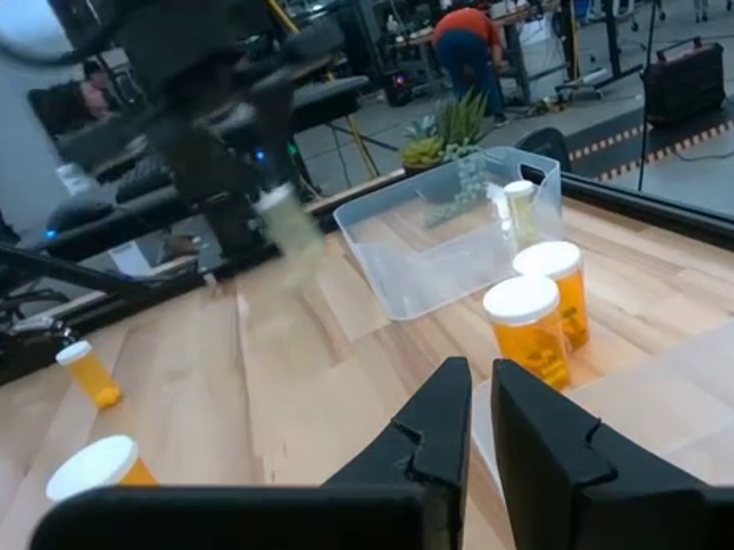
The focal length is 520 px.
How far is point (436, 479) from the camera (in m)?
0.059
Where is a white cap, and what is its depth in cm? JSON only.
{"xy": [523, 299], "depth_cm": 30.2}
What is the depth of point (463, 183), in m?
0.595
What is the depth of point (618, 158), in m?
3.072
